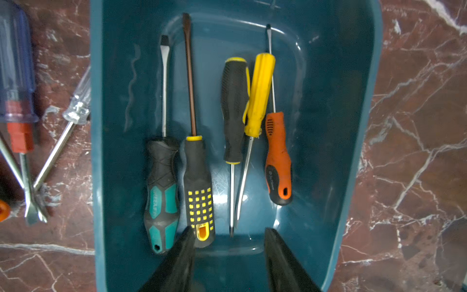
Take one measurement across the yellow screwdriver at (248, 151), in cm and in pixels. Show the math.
Physical size ≈ 15.4 cm
Edges: (236, 219), (266, 53)
Apparent size = √((266 - 236)² + (219 - 53)²) = 169 px
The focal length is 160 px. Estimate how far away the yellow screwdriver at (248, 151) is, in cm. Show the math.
Distance = focal length × physical size / apparent size = 160 × 15.4 / 169 = 14.6 cm
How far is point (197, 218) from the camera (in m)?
0.143
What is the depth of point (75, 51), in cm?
13.7
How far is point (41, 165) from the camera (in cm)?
14.6
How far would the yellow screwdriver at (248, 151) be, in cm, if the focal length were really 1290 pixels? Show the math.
Distance = focal length × physical size / apparent size = 1290 × 15.4 / 169 = 117.6 cm
